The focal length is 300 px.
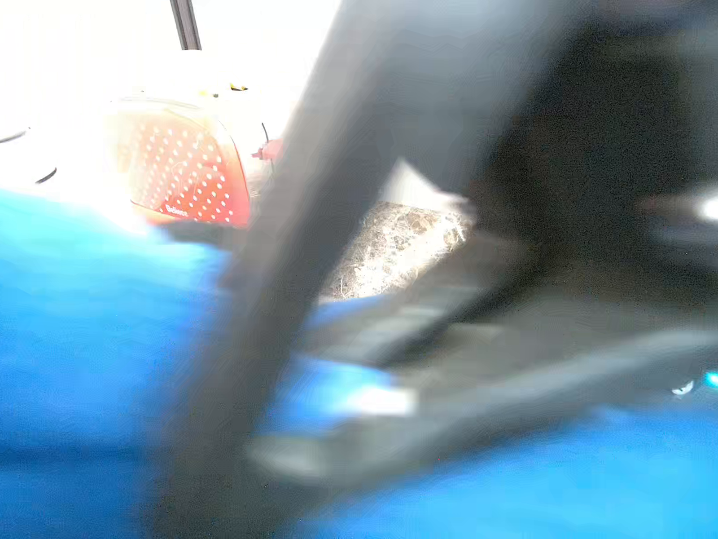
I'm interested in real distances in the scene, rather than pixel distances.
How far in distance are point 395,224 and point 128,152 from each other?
43.3 cm

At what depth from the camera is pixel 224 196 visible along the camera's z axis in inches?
15.84

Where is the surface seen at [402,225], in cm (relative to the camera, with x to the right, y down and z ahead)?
(7.4, -7.2, 54.2)

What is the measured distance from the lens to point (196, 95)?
393 mm

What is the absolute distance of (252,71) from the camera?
0.603 metres

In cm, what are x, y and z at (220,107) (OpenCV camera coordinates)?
(-18.0, -19.5, 37.2)

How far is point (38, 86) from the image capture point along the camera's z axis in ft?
1.275

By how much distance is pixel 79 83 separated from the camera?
0.435 meters

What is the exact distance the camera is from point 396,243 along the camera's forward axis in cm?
50.0

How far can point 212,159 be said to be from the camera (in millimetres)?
374

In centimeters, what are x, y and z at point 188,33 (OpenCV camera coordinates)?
(-34.3, -44.4, 57.3)

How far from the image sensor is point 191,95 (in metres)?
0.390

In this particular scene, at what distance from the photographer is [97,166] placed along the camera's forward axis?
48.5cm

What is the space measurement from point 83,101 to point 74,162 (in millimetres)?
93
